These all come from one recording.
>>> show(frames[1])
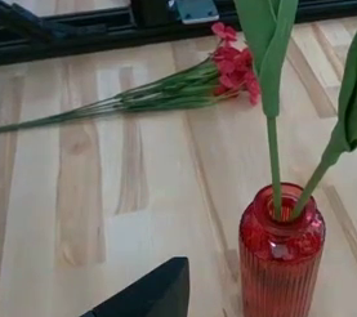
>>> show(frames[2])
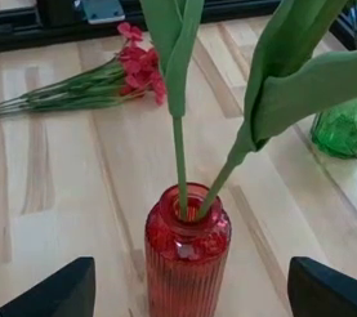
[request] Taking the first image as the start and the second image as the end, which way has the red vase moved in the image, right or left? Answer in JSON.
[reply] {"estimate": "left"}
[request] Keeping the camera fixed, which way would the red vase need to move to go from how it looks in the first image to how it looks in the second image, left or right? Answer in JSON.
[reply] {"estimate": "left"}
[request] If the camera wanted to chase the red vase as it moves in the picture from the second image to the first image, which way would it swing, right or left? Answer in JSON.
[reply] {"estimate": "right"}
